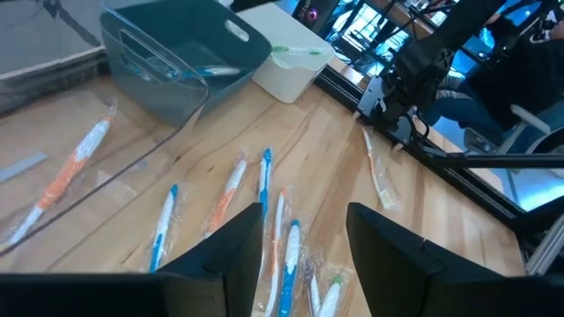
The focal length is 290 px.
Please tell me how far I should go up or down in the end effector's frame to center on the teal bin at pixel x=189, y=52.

2.5 inches up

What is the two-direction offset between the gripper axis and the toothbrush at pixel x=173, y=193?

4.9 inches left, 3.0 inches down

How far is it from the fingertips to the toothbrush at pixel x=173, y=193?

About 8.8 inches

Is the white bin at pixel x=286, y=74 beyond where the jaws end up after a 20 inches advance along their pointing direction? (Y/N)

N

